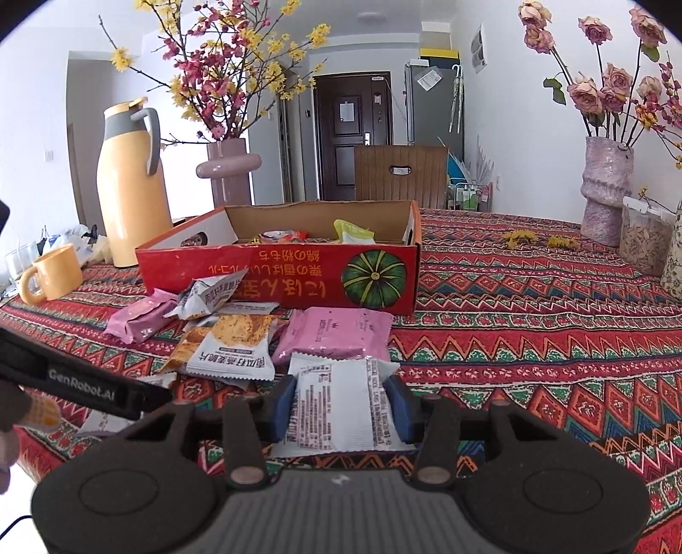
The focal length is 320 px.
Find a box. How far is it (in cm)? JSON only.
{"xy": [304, 275], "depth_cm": 29.4}
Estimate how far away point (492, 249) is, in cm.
45.8
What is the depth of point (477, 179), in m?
2.229
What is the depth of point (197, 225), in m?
0.443
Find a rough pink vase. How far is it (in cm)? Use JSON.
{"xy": [228, 166], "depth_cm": 58.9}
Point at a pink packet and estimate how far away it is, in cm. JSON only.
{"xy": [339, 333], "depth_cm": 23.8}
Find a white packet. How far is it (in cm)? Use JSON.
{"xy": [207, 295], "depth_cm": 25.9}
